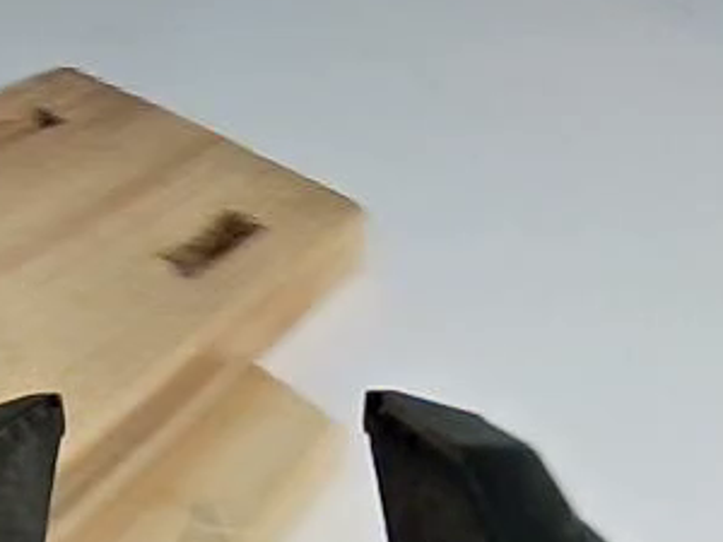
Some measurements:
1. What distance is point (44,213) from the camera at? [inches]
7.3 inches.
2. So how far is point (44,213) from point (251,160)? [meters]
0.066 meters.
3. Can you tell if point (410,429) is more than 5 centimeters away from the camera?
Yes.
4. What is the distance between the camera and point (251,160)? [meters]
0.226 meters.
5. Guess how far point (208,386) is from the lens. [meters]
0.162 meters.
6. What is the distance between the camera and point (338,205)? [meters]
0.220 meters.
